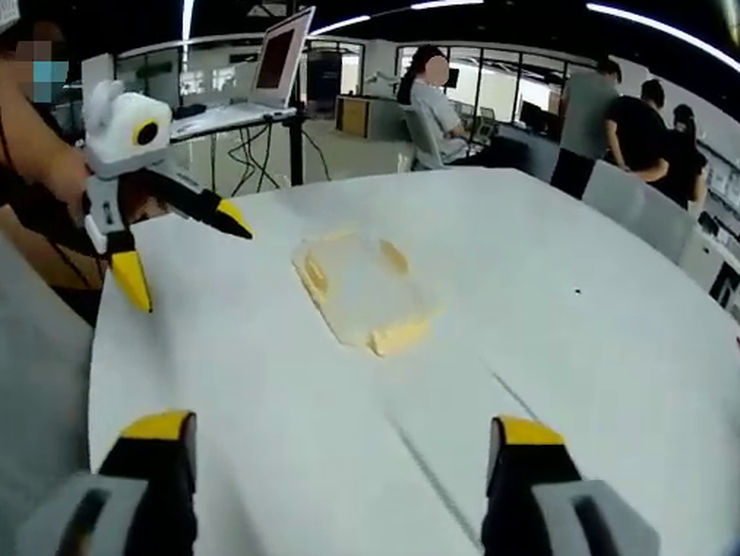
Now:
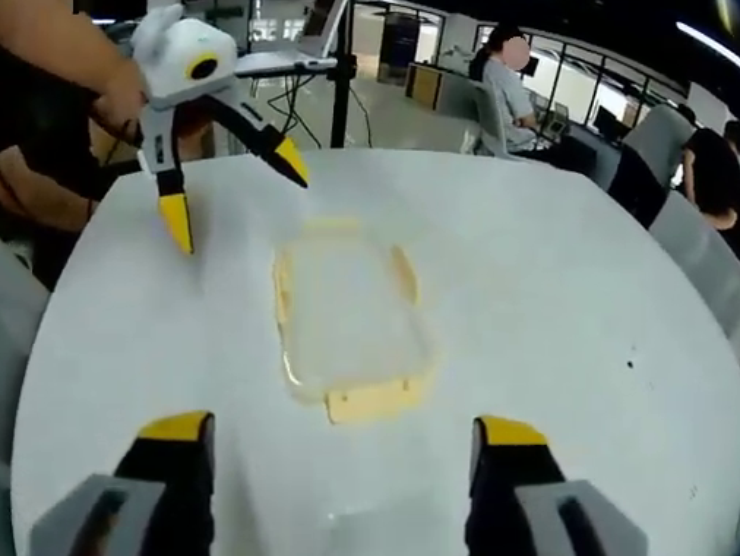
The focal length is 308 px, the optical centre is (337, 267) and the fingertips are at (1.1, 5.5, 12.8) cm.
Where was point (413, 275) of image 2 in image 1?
[402, 256]
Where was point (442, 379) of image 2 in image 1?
[443, 317]
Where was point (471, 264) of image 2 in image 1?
[439, 246]
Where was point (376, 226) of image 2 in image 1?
[360, 231]
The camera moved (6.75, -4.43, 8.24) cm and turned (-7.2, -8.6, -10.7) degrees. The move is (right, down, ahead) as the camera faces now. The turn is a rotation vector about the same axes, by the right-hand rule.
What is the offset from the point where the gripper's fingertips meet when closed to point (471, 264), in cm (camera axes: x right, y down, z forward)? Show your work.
Match in image 1: (439, 246)
Lens distortion: small
Without the rotation = (439, 246) rotated by (7.2, 8.6, 10.7) degrees = (501, 230)
Parallax in y = 230 - 264 = -34 px
Pixels from centre = 230 - 267 = -37 px
Depth = (focal length * move down - pixels from centre * move ahead) / parallax = (308 * (-4.43) - (-37) * 8.24) / (-34) = (-1364.44 - (-304.88)) / (-34) = -1059.56 / (-34) = 31.2 cm
Right of the camera: about 14.5 cm
Down from the camera: about -0.4 cm
Offset = (right, down, depth) - fingertips = (14.5, -0.4, 31.2) - (1.1, 5.5, 12.8) = (13.4, -5.9, 18.4) cm
Would the fingertips close on that exact spot? no
